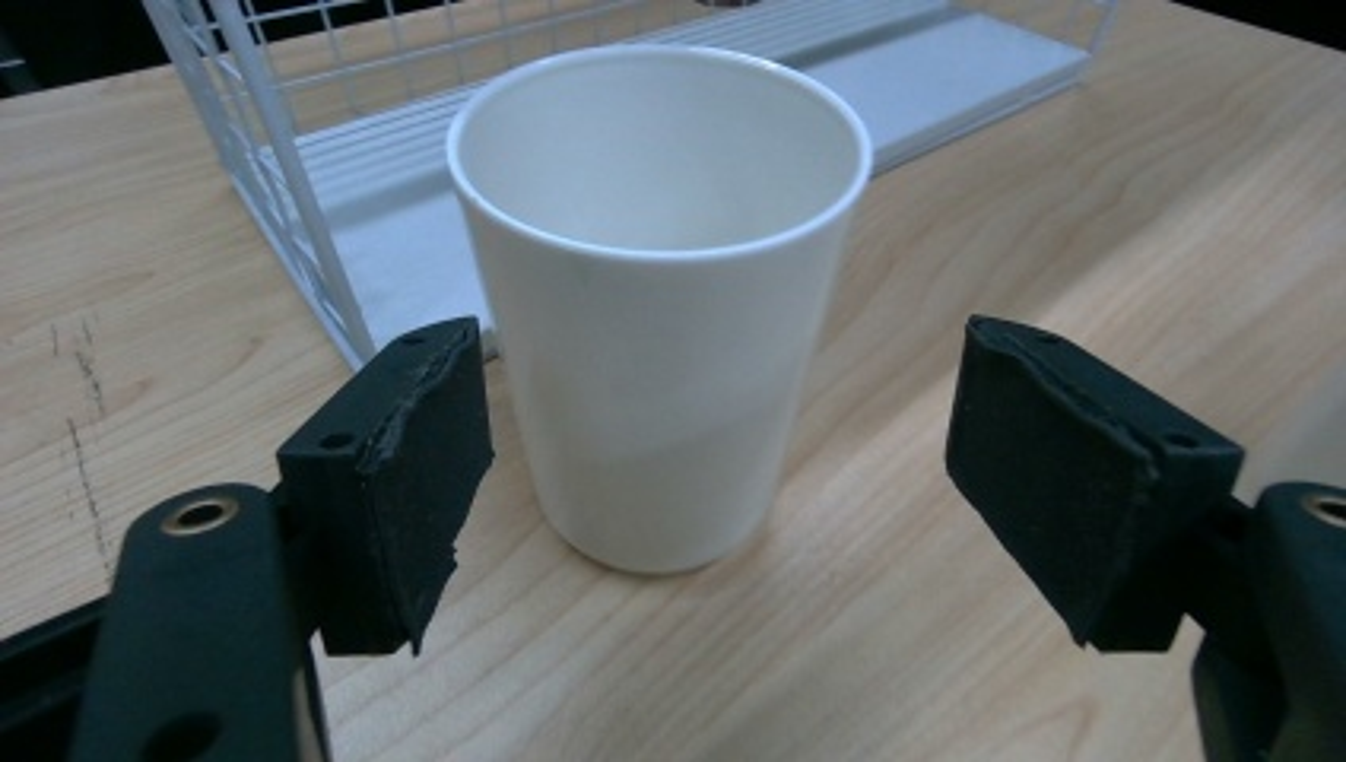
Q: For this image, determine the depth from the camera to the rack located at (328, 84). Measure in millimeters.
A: 345
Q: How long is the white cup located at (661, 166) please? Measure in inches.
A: 4.5
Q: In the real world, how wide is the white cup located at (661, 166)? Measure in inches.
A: 2.6
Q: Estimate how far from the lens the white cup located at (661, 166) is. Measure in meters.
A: 0.161
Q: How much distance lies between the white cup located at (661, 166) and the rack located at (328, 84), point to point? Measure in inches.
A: 10.6
